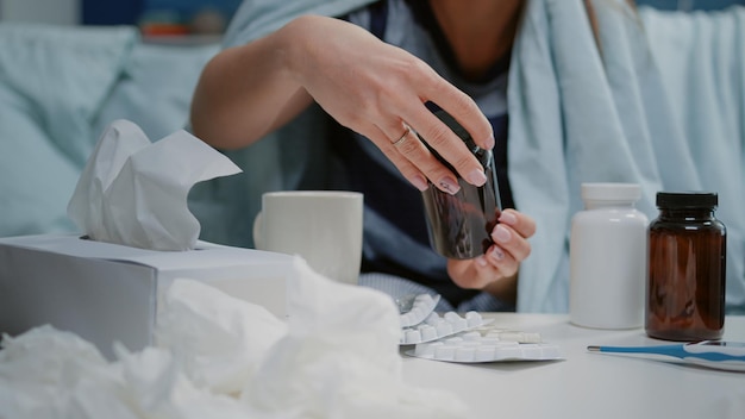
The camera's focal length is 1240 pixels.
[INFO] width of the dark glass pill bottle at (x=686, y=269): 6.4 centimeters.
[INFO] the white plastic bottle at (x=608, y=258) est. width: 6.6 centimeters.
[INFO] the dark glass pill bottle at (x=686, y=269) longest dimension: 12.1 centimeters.
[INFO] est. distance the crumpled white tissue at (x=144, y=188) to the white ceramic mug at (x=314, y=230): 22.1 centimeters.
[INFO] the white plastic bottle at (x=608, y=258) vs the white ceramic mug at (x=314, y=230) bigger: The white plastic bottle.
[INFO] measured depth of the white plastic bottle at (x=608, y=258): 108.6 centimeters.
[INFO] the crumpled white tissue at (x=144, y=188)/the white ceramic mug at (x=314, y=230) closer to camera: The crumpled white tissue.
